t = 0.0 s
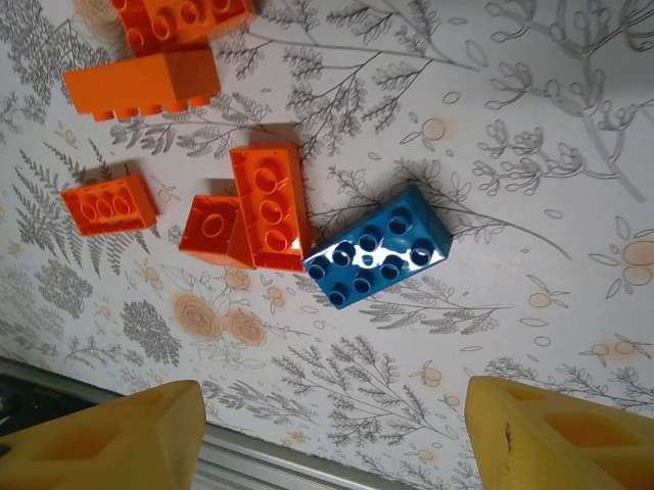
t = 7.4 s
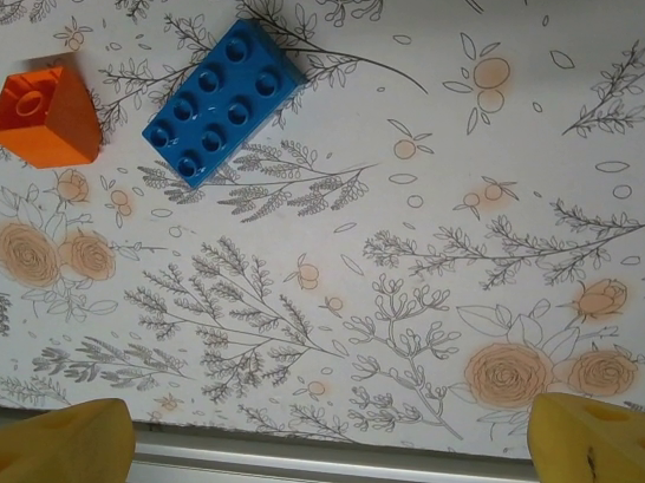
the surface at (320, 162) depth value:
19.9cm
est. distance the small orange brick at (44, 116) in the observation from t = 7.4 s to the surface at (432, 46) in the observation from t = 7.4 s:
15.8cm
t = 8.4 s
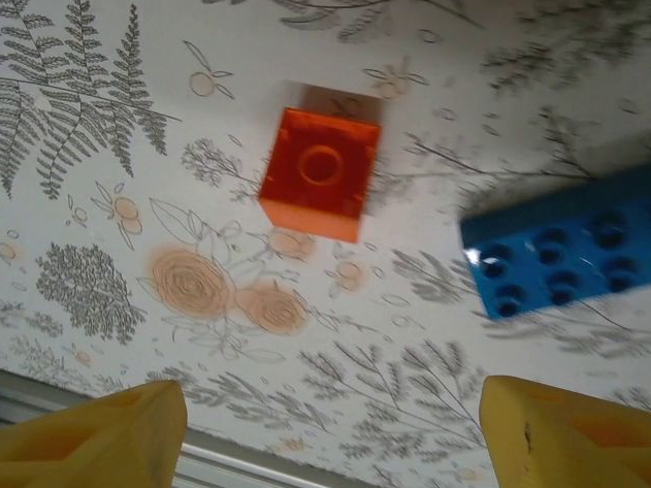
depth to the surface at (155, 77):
13.9cm
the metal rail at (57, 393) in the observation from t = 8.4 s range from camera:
25.8cm
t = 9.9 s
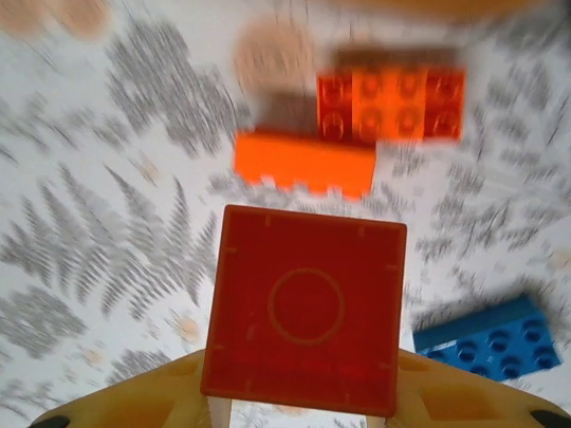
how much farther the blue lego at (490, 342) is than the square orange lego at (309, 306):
12.7cm
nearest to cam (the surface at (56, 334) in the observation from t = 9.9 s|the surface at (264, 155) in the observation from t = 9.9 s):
the surface at (264, 155) in the observation from t = 9.9 s
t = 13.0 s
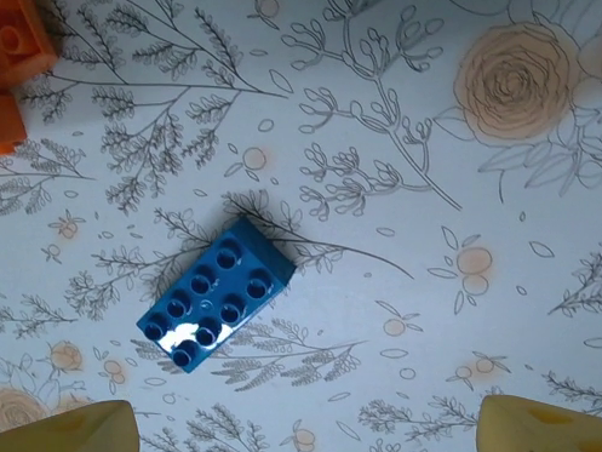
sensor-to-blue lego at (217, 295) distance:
18.6cm
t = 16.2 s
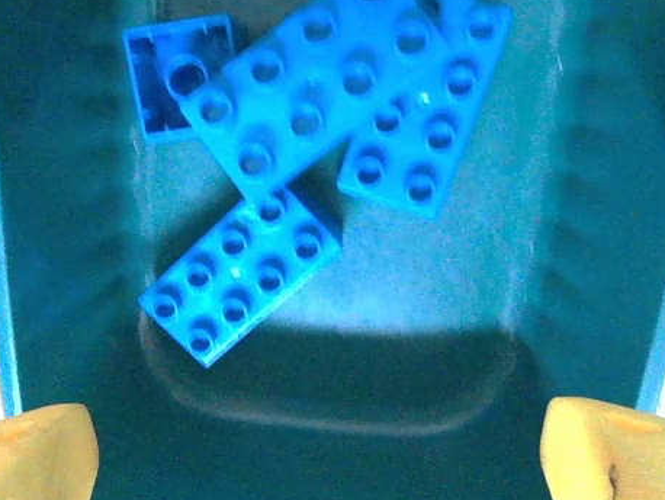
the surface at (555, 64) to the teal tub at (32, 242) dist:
16.0cm
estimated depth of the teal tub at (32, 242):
14.5cm
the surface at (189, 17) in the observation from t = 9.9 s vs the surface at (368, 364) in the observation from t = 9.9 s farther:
the surface at (189, 17) in the observation from t = 9.9 s
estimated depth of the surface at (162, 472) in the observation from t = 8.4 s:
8.3cm
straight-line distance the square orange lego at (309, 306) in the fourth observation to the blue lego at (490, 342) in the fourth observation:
16.6cm
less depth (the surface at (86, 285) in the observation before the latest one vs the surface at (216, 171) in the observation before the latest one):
the surface at (216, 171) in the observation before the latest one
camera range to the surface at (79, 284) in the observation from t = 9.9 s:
26.8cm
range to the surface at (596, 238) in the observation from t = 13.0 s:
17.0cm
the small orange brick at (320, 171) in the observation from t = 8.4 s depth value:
12.2cm
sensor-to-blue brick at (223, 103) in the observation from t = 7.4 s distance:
17.7cm
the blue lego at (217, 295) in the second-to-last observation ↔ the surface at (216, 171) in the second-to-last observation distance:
5.0cm
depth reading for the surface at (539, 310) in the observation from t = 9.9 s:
19.8cm
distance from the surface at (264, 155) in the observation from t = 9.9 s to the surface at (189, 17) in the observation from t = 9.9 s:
8.4cm
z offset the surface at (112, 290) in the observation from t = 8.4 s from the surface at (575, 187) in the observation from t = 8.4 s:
7.0cm
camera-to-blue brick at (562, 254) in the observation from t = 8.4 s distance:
11.9cm
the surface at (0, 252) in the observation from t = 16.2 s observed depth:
13.4cm
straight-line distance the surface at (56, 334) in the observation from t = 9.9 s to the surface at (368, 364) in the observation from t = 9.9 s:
28.2cm
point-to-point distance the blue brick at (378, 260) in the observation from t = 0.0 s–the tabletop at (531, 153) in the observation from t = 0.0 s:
7.4cm
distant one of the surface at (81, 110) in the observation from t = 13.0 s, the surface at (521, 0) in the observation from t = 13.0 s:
the surface at (81, 110) in the observation from t = 13.0 s
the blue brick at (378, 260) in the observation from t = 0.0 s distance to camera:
17.7cm
